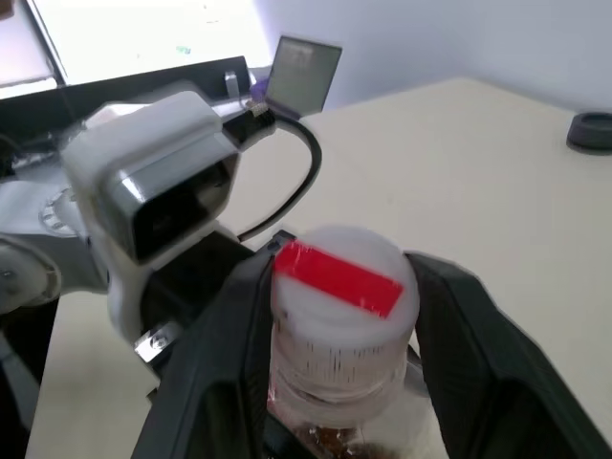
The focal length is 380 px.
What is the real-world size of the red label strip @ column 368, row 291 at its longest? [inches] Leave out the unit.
1.2

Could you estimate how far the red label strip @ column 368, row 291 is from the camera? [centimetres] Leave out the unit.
8.4

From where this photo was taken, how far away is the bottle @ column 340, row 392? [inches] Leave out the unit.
3.6

